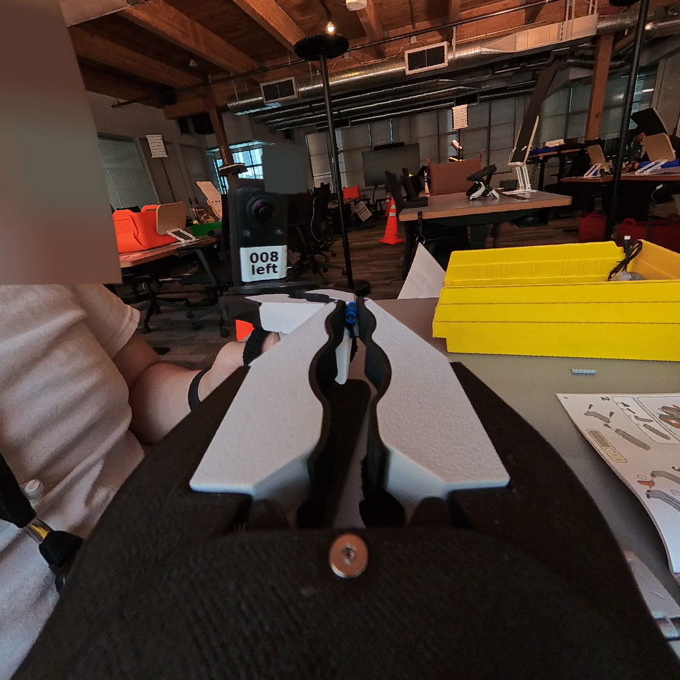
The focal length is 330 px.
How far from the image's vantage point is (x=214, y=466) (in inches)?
2.75

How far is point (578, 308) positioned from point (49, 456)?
0.51 m

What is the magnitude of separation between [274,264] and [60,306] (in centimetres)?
18.1

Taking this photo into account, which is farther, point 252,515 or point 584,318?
point 584,318

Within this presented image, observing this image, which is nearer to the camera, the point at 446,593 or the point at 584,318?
the point at 446,593

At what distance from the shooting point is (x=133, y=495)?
0.07 meters

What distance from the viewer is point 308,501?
25.1 centimetres

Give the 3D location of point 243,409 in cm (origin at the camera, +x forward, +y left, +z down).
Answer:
(8.3, 2.4, 1.7)

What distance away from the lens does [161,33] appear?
403.7cm

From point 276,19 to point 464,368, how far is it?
6171 mm

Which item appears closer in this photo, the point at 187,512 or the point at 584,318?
the point at 187,512

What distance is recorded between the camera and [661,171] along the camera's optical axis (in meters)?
2.60

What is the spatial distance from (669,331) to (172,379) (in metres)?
0.57

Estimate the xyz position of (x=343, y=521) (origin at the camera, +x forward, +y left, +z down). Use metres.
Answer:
(0.251, -0.004, 0.136)

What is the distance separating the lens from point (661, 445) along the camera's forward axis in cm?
25.6

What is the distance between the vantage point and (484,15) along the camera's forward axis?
457.0 centimetres

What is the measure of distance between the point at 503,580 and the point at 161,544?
55mm

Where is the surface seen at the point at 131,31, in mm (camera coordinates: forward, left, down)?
(4304, 2730, -4070)

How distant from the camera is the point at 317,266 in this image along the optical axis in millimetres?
4046

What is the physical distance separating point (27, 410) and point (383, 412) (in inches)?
11.00

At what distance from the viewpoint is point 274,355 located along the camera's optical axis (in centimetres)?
10.0
